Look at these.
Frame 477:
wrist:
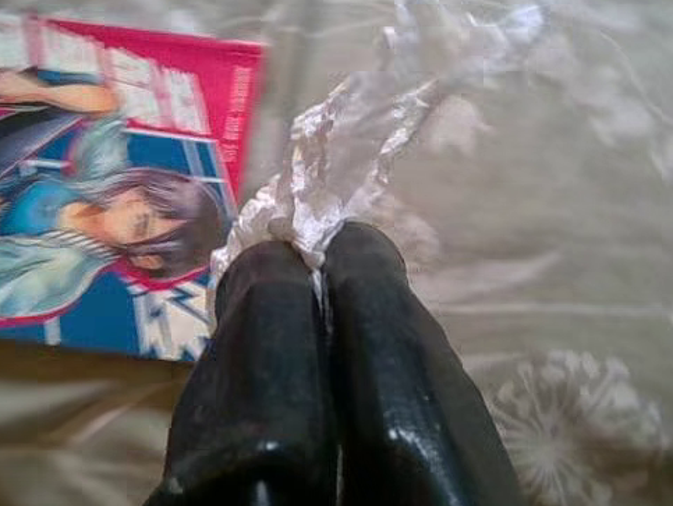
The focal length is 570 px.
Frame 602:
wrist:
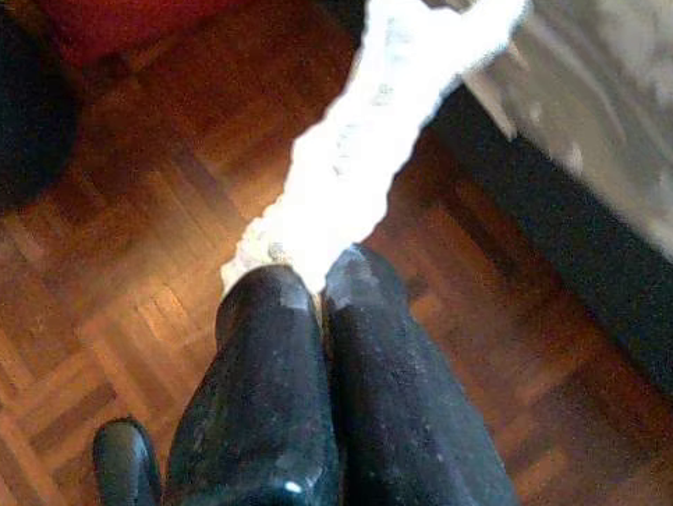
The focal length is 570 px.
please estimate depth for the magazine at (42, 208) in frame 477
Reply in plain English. It's roughly 230 millimetres from the lens.
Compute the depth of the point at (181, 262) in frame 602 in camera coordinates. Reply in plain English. Roughly 672 millimetres from the viewpoint.
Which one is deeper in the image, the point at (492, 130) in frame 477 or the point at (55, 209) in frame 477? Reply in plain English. The point at (492, 130) in frame 477 is more distant.
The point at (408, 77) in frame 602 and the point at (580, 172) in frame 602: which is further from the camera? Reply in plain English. The farther one is the point at (580, 172) in frame 602.
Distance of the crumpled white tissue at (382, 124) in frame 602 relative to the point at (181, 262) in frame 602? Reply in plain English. About 597 millimetres apart.
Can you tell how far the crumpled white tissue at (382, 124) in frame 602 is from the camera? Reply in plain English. Estimated at 109 millimetres.
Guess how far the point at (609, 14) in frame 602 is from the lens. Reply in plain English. Roughly 314 millimetres.
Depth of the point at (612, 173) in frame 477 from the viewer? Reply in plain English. 280 millimetres or so.
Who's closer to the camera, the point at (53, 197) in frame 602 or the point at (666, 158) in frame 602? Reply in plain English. Looks like the point at (666, 158) in frame 602.
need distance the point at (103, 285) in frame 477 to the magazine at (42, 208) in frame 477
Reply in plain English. The distance is about 44 millimetres.
